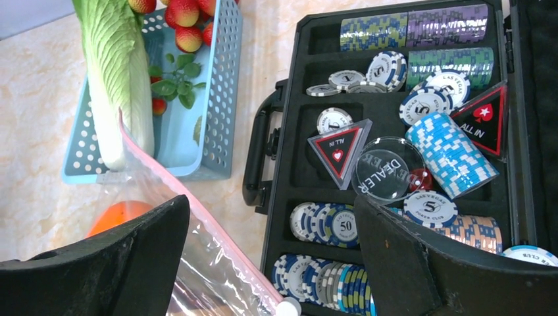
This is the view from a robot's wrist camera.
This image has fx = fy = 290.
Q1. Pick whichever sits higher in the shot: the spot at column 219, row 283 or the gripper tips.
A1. The gripper tips are higher in the shot.

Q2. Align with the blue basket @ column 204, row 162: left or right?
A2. Left!

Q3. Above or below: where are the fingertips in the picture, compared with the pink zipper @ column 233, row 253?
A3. In the picture, the fingertips are above the pink zipper @ column 233, row 253.

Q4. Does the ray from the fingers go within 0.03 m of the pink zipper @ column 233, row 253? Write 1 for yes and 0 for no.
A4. 0

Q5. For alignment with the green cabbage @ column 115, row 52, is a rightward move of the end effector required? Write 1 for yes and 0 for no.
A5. 0

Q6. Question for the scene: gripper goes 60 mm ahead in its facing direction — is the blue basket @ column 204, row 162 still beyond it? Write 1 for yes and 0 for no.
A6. 1

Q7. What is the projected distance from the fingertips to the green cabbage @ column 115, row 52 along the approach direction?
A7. About 262 mm along the axis.

